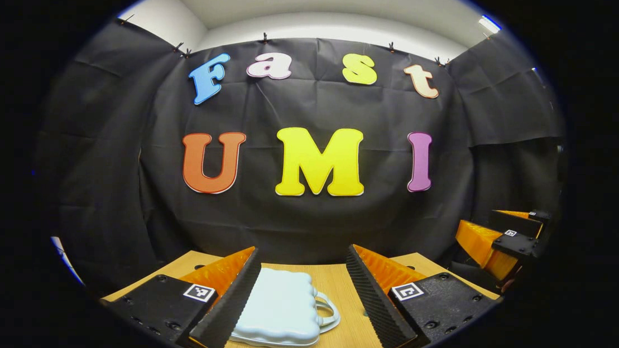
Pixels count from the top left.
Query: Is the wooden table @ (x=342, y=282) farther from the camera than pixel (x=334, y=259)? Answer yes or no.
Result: No
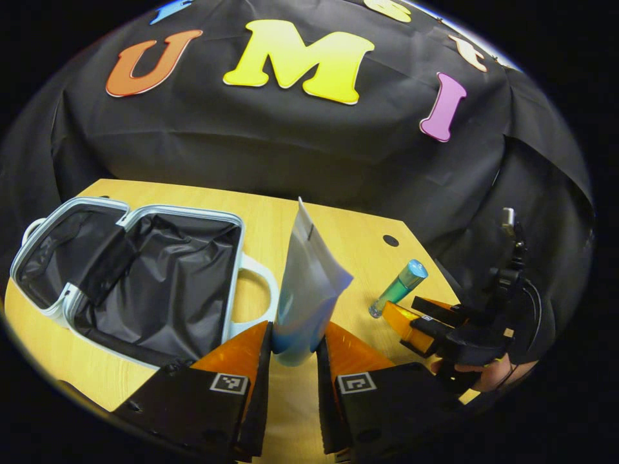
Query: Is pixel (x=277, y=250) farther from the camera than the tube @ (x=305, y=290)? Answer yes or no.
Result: Yes
